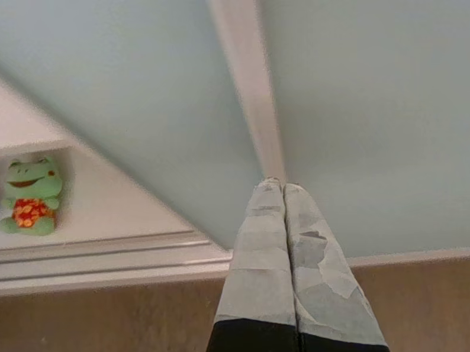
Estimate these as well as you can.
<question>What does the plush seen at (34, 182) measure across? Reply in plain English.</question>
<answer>4.7 inches or so.</answer>
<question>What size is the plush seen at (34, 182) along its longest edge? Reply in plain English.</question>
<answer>About 6.8 inches, I think.</answer>
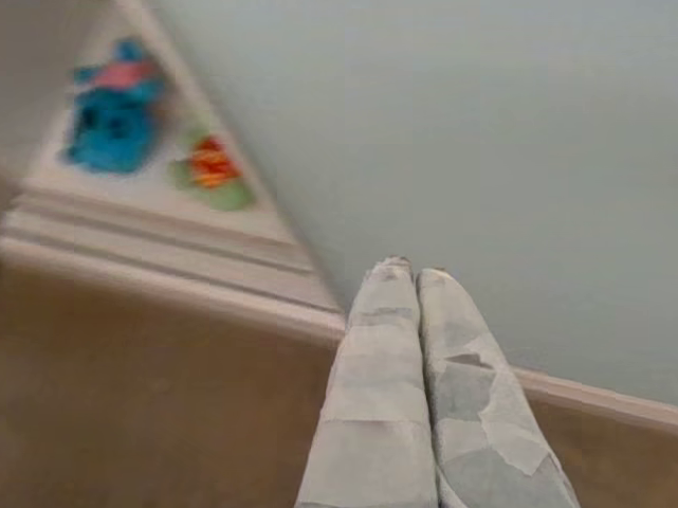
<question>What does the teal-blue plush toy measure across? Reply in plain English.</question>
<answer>4.2 inches or so.</answer>
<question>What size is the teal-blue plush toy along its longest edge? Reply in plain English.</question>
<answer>About 7.6 inches, I think.</answer>
